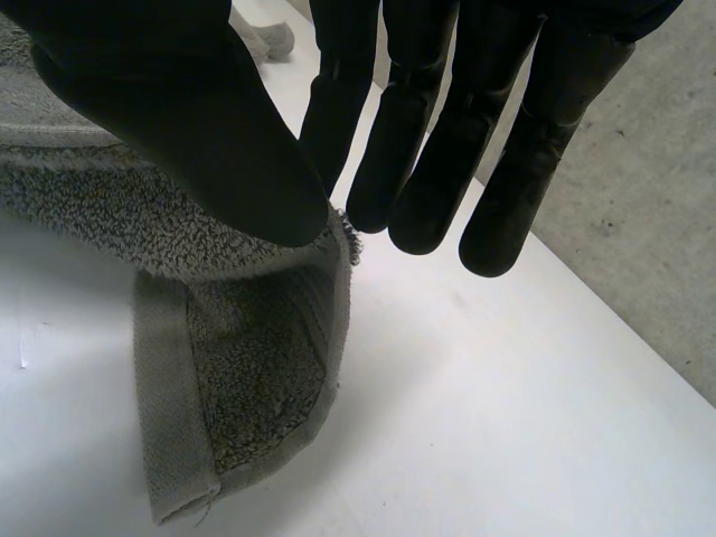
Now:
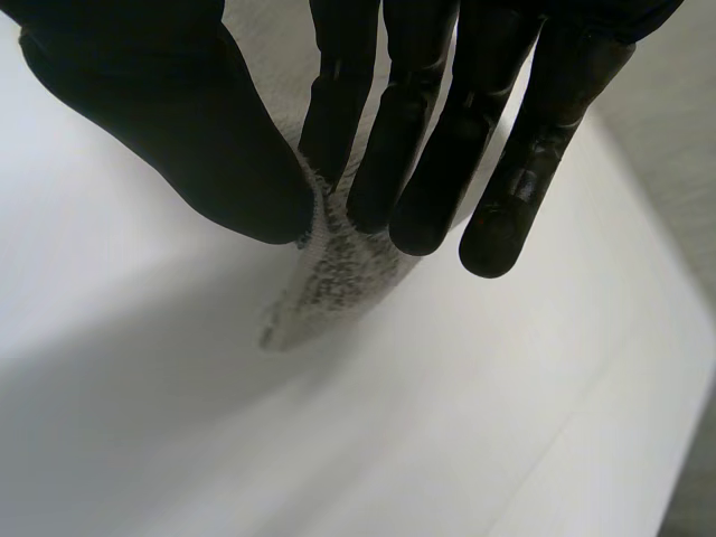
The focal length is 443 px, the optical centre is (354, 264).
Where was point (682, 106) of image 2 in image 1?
out of view
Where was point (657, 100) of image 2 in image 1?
[690, 274]
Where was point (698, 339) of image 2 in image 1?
out of view
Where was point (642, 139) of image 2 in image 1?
[687, 314]
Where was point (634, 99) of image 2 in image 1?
[665, 275]
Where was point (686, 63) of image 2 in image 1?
[710, 238]
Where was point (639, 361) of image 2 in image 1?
out of view
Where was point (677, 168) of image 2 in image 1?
out of view
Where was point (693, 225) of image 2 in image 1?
out of view
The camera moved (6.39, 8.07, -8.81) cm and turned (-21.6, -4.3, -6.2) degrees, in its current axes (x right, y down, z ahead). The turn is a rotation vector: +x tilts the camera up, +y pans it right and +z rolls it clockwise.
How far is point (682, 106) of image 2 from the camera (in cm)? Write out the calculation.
Same point in image 1: out of view, so can't triangulate
Estimated depth ≈ 54.9 cm
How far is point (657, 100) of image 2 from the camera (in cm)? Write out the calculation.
Same point in image 1: (690, 274)
Lens distortion: small
Corrected for the turn = (690, 274) rotated by (21.6, 4.3, 6.2) degrees = (771, 139)
Disparity in x = 771 - 657 = 114 px
Pixels from centre = 771 - 354 = 417 px
Depth = (focal length × move right - pixels from centre × move ahead) / disparity = (443 × 6.39 - 417 × (-8.81)) / 114 = (2830.77 - (-3673.77)) / 114 = 6504.54 / 114 = 57.1 cm
